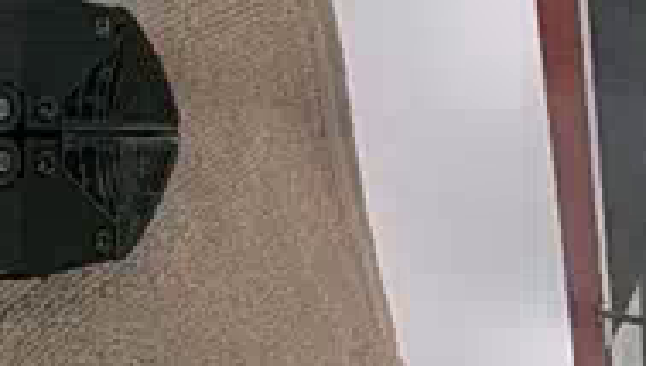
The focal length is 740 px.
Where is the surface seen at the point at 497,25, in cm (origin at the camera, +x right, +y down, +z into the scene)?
(9.7, -8.7, 39.7)

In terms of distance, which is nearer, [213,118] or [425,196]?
[213,118]

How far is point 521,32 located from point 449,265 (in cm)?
14.7

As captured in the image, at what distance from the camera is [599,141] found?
9.787ft

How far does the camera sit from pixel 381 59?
0.318 meters

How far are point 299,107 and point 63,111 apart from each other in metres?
0.102

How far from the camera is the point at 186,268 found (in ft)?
0.771

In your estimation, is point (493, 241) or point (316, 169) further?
point (493, 241)

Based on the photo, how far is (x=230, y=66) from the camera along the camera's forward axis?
23.4cm

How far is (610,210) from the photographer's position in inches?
125.48

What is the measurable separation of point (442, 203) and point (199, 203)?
16.8 centimetres

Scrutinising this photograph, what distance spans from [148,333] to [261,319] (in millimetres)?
46

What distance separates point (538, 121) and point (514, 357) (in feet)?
0.498

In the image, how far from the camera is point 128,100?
0.187 metres

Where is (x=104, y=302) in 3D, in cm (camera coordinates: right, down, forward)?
(-5.9, 3.2, 21.5)

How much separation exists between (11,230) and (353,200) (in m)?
0.150

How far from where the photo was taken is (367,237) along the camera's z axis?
304 mm

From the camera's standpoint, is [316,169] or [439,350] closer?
[316,169]

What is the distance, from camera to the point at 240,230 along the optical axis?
250mm

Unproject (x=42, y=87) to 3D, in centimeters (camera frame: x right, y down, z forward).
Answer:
(-5.9, -2.1, 16.6)

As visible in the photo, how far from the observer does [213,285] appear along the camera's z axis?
245mm
